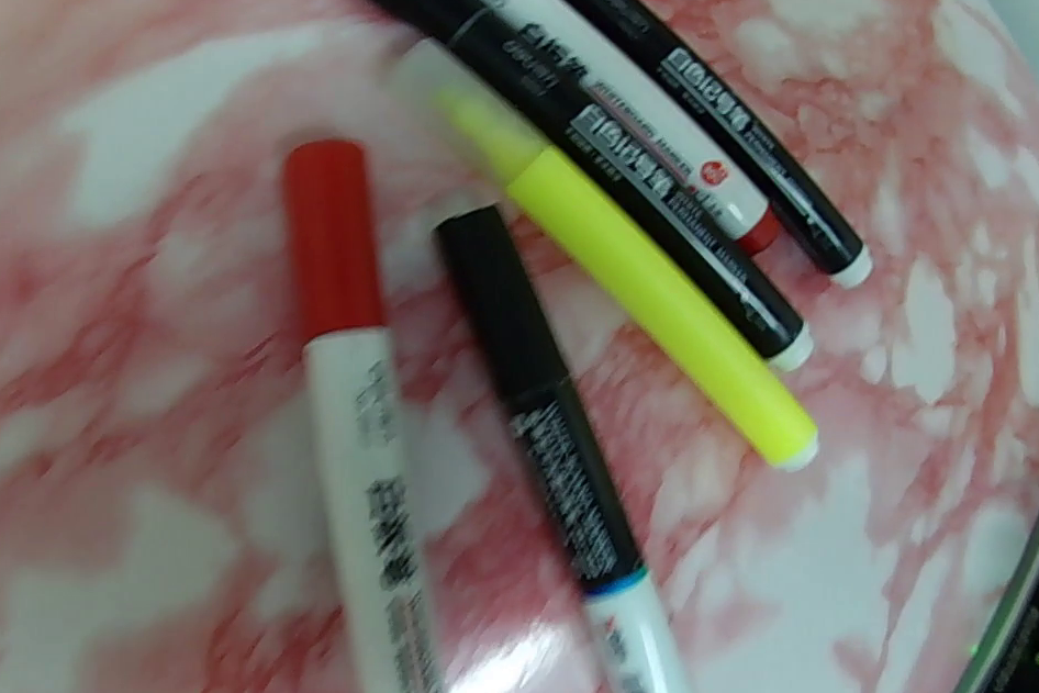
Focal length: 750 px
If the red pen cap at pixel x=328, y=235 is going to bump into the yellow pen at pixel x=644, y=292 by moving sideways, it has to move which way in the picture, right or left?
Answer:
Right
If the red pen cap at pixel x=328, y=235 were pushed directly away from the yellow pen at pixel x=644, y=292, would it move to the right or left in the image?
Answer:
Left
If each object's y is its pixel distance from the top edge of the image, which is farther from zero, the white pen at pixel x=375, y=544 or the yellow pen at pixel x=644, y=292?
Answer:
The white pen
